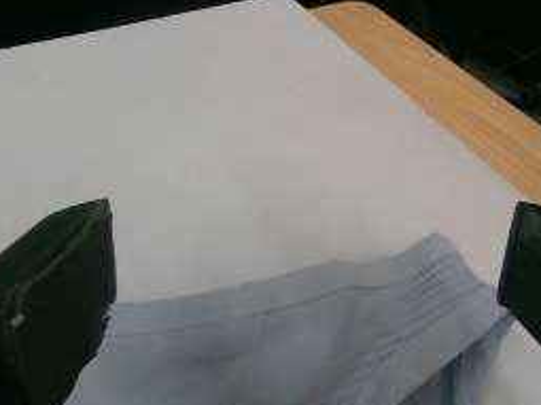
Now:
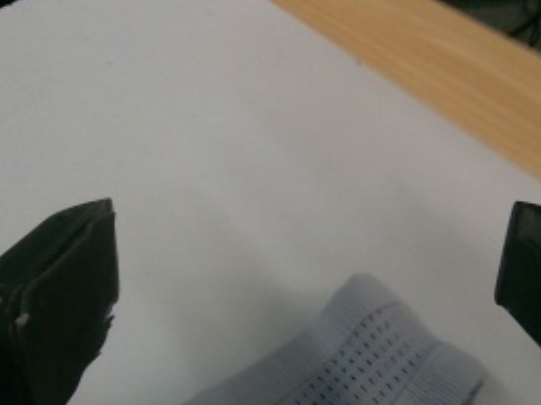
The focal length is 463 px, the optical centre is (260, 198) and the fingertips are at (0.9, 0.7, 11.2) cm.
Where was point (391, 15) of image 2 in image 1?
[450, 89]
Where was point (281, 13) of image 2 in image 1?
[369, 68]
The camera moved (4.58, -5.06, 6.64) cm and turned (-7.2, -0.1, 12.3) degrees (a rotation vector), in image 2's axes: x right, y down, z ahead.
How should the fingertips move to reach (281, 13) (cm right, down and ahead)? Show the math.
Same point in image 1: (369, 68)
Lens distortion: small
Corrected for the turn = (369, 68) rotated by (7.2, 0.1, -12.3) degrees = (337, -19)
Shift in x = 337 - 281 = 56 px
Pixels from centre = 337 - 260 = 77 px
Depth = (focal length · move right - pixels from centre · move ahead) / shift = (463 · 4.58 - 77 · 6.64) / 56 = (2120.54 - 511.28) / 56 = 1609.26 / 56 = 28.7 cm
Right of the camera = (x - centre x) · depth / focal length = (281 - 260) · 28.7 / 463 = 1.3 cm
Down from the camera = (y - centre y) · depth / focal length = (13 - 198) · 28.7 / 463 = -11.5 cm
From the fingertips = (right, down, depth) - fingertips = (1.3, -11.5, 28.7) - (0.9, 0.7, 11.2) = (0.4, -12.2, 17.5) cm
Would the fingertips close on that exact spot? no
